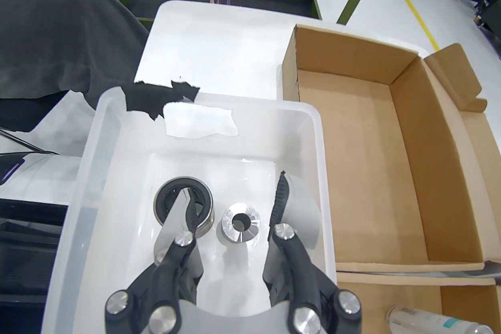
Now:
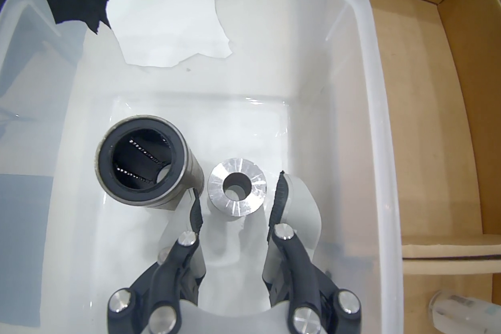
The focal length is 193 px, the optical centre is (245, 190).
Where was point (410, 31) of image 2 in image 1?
[365, 108]
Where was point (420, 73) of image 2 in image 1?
[372, 139]
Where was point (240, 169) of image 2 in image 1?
[243, 211]
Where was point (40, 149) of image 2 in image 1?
[97, 190]
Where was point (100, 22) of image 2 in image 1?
[159, 115]
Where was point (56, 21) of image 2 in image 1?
[127, 110]
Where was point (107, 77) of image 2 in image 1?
[149, 141]
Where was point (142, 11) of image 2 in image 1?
[186, 112]
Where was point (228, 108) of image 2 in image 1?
[233, 164]
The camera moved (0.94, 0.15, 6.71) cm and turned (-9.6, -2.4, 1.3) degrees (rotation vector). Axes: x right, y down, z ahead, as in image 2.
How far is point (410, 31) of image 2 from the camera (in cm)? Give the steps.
In image 1: (365, 108)
Lens distortion: too large to triangulate
Depth by eye ≈ 21.0 cm
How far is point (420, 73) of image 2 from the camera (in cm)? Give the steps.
In image 1: (372, 139)
Lens distortion: too large to triangulate
Depth by eye ≈ 20.2 cm
